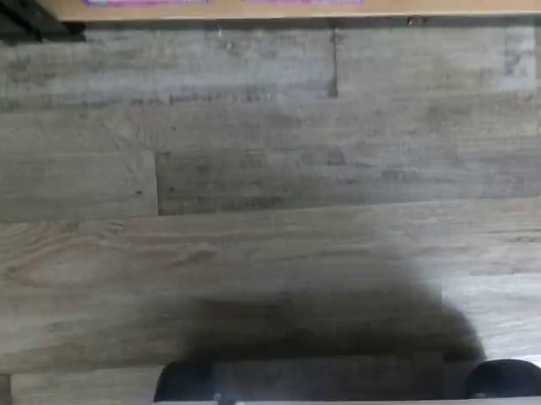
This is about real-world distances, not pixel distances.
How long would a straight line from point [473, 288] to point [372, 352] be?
~15.8 cm
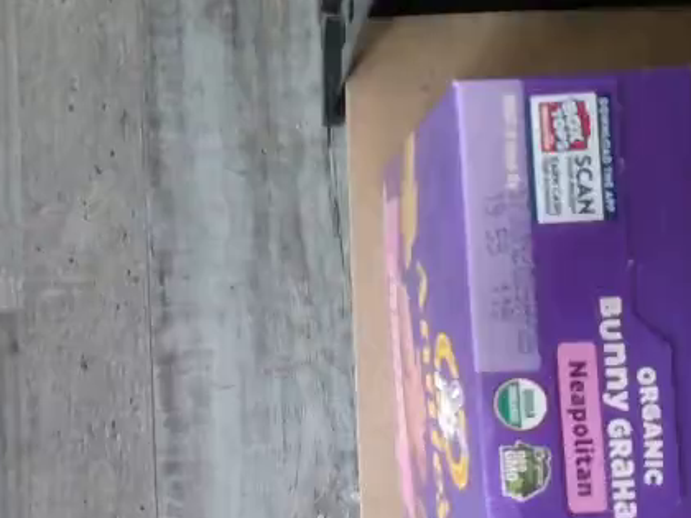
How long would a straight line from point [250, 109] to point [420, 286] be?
~23.3 cm
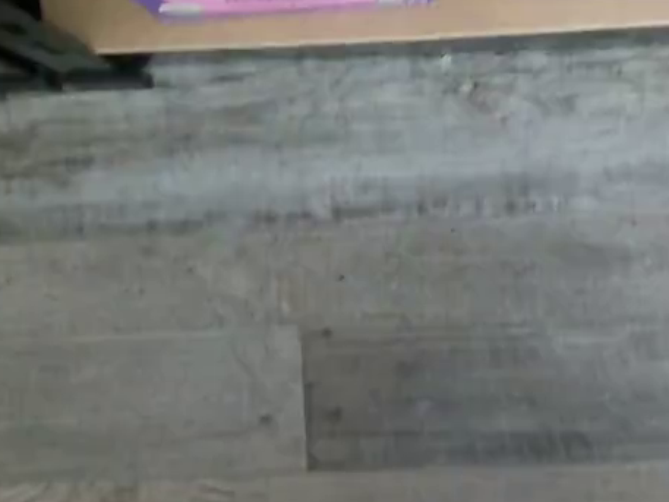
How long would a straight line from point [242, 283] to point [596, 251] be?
~20.6 cm
